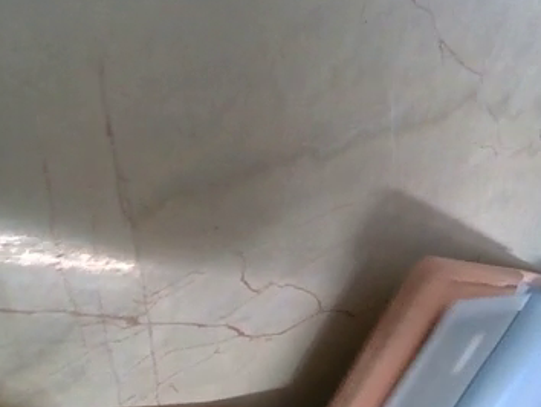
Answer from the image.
* **camera depth of point <119, 158>:** 7 centimeters
* **depth at point <191, 386>:** 10 centimeters
* **front-most of point <315, 296>, point <476, 210>:** Point <315, 296>
* **point <245, 172> depth estimate:** 9 centimeters
* **deeper of point <382, 98> and point <494, 260>:** Point <494, 260>
